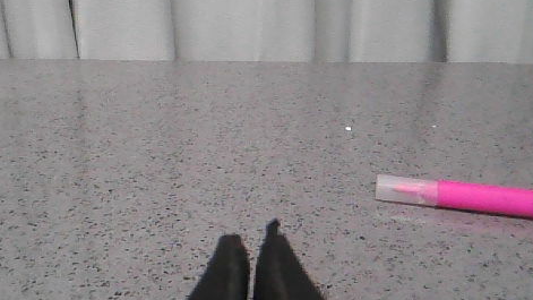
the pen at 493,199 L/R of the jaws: right
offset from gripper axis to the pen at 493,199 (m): 0.141 right; 0.087 down
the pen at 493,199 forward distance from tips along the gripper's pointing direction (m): 0.187
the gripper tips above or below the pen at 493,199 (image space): below
